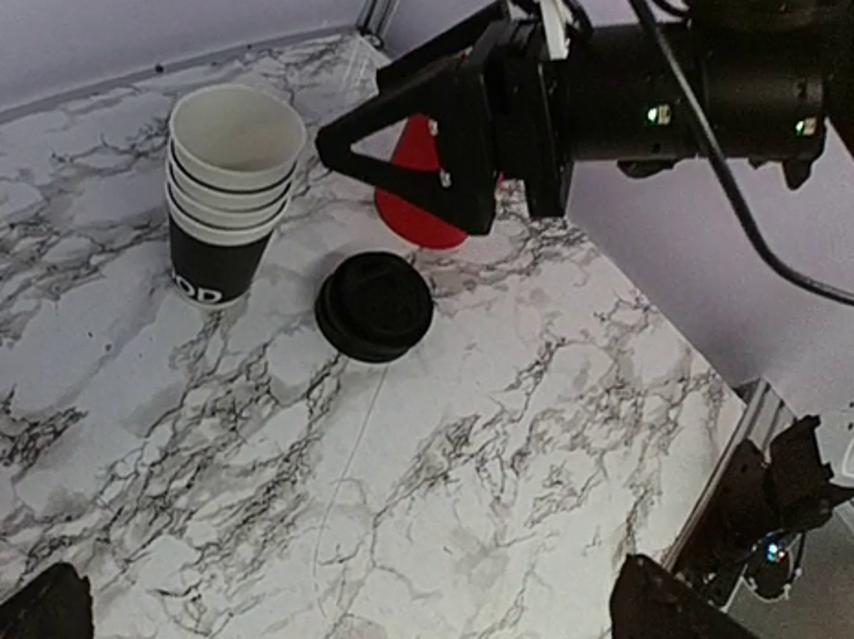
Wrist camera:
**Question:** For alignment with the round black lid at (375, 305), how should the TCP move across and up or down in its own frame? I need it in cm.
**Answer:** The gripper should go 2.3 centimeters to the right and 13.2 centimeters down.

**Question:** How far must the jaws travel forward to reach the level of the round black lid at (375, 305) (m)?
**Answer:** 0.369 meters or so.

